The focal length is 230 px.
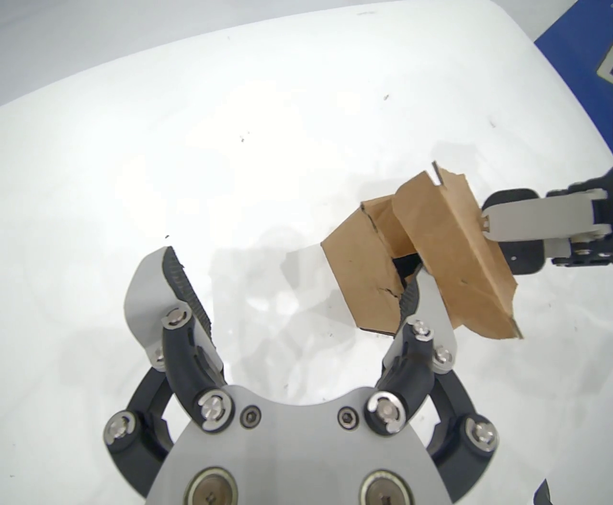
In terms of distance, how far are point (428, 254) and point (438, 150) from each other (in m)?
0.217

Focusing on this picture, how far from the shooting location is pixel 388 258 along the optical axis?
13.4 cm

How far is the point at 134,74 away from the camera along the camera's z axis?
20.4 cm

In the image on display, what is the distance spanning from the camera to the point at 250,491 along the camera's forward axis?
1.80 inches

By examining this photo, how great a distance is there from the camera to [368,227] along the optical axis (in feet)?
0.454

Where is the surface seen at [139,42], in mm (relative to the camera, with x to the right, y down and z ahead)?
(-163, -222, 214)

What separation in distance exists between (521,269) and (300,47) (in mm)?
307

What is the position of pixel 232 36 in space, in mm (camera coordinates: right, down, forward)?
(-72, -243, 235)

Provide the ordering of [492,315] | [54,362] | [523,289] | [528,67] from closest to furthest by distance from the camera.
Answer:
[492,315] → [54,362] → [523,289] → [528,67]

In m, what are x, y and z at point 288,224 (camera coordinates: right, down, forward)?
(-0.009, -0.030, 0.202)

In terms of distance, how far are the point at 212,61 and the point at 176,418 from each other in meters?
0.320

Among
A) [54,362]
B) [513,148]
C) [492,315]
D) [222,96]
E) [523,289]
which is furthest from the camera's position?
[513,148]

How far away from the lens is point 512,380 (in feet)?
0.705

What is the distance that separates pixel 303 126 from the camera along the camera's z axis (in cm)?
22.7

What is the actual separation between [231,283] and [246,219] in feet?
0.183

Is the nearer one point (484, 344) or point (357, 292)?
point (357, 292)

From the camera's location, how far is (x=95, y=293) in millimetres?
160

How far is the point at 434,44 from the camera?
0.299 m

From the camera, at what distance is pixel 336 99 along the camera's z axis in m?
0.243

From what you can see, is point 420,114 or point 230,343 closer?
point 230,343

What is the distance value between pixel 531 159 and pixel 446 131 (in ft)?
0.476

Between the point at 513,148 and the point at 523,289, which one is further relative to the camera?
the point at 513,148

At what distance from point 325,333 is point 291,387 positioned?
4.9 cm
